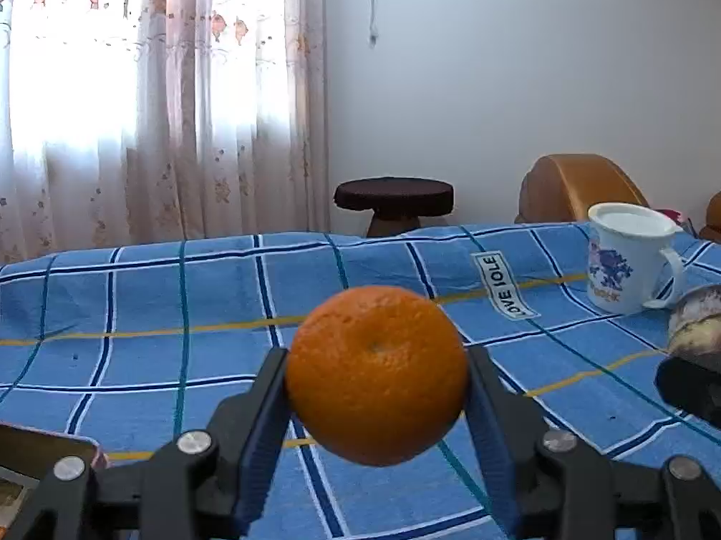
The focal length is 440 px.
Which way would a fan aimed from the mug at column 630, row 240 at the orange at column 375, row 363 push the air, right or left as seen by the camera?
left
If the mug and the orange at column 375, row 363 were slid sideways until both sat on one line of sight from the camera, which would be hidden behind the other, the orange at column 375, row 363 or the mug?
the mug
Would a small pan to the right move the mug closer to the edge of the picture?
no
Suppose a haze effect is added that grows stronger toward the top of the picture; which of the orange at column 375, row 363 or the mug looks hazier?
the mug
